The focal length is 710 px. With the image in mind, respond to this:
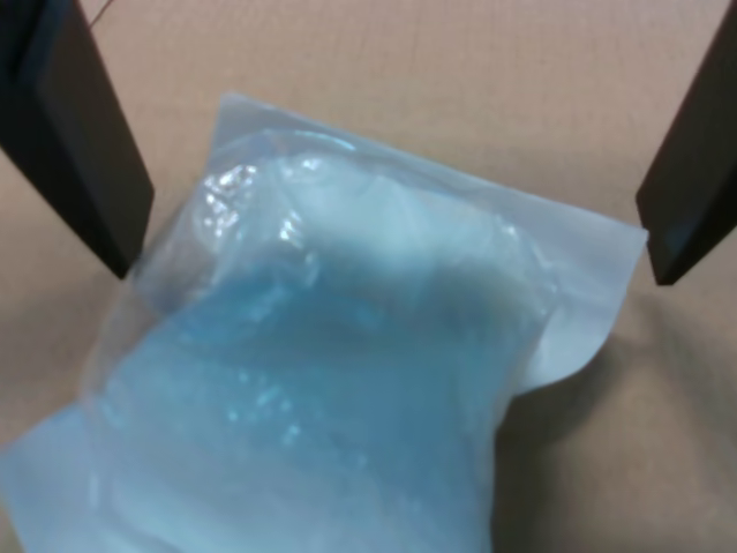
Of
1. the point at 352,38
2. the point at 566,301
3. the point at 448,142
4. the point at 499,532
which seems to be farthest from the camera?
the point at 352,38

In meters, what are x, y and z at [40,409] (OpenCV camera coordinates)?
(-0.050, 0.020, 0.111)

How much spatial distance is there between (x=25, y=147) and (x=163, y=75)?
8.5 centimetres

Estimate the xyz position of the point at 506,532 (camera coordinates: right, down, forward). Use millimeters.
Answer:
(19, 36, 101)

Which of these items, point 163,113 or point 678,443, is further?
point 163,113

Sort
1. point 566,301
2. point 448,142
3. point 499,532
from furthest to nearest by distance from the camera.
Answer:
1. point 448,142
2. point 566,301
3. point 499,532

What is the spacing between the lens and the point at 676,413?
0.374 ft

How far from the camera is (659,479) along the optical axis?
0.11 m

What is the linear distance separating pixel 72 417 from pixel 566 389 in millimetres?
75

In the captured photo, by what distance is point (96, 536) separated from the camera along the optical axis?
0.09 metres

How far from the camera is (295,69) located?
0.17 metres

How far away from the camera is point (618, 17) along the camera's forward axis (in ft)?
0.63

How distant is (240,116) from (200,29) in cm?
3.9

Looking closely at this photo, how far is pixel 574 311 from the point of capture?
124mm

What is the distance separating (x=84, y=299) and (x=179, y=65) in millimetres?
72

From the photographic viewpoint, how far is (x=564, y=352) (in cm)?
11.8

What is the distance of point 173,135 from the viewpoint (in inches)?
6.10

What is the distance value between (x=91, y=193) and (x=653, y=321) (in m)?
0.09

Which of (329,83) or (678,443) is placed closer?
(678,443)

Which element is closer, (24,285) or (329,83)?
(24,285)

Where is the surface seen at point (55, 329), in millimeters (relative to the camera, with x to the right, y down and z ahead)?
(-52, 9, 121)

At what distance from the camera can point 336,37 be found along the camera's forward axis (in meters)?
0.18
